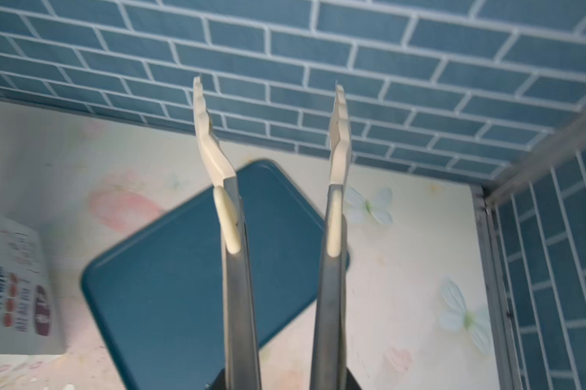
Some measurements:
**Does the dark teal tray at (x=152, y=284) lie left or right of the jaws? Format: JSON**
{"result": "left"}

**how far ahead along the gripper direction is the dark teal tray at (x=152, y=284)
Give it in m. Format: JSON**
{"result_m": 0.283}

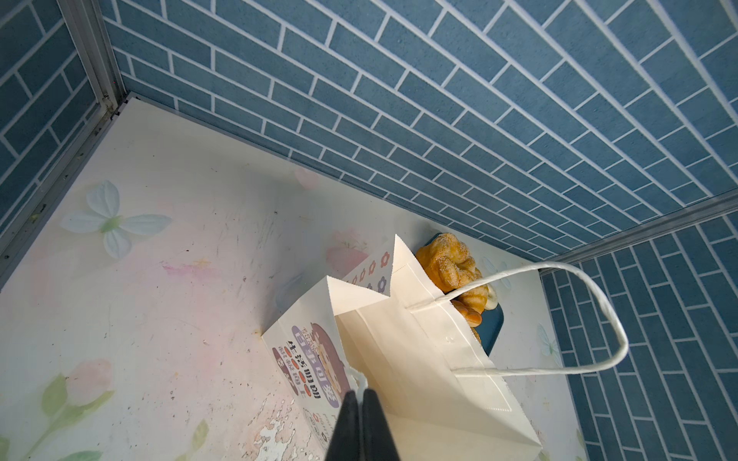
**Does the paper bag at (x=321, y=340) lie left or right of the jaws? Format: JSON**
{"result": "left"}

**how far ahead along the gripper direction is the paper bag at (x=321, y=340)
Give it in m. Format: JSON**
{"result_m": 0.084}

